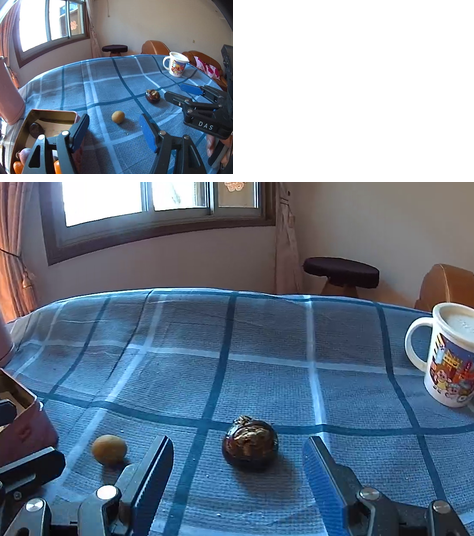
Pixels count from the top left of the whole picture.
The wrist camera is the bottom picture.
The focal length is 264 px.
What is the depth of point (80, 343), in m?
0.34
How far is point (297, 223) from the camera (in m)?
2.17
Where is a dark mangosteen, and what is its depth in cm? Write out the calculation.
Location: (250, 447)
Opposite edges: (223, 436), (277, 452)
Size in the image = √((277 - 223)² + (452 - 436)²) = 56 px
Actual size ≈ 4.2 cm
Depth = focal length × actual size / size in the image = 264 × 4.2 / 56 = 19.8 cm
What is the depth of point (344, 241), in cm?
199.2
